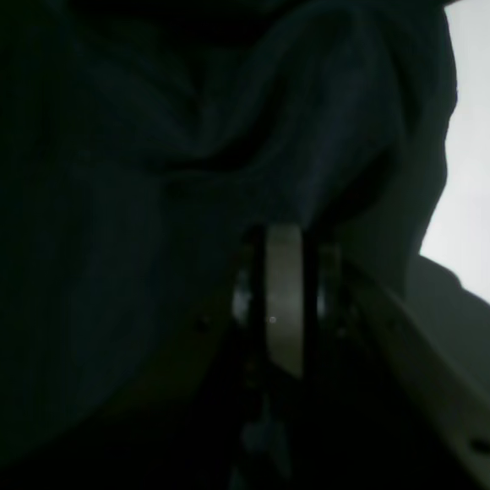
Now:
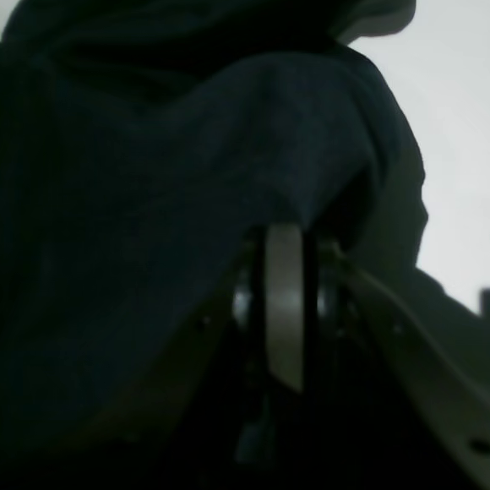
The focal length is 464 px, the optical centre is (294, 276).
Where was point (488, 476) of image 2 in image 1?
on the gripper
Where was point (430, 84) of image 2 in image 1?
out of view
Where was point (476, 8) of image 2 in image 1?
out of view
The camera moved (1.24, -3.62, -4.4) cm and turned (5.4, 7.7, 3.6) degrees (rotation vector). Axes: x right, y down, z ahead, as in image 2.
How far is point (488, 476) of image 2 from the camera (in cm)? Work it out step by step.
Same point in image 1: it moves with the camera, so can't triangulate
Depth by eye ≈ 5.2 cm
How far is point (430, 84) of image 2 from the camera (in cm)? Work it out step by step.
Same point in image 1: out of view, so can't triangulate
Depth by eye ≈ 22.1 cm
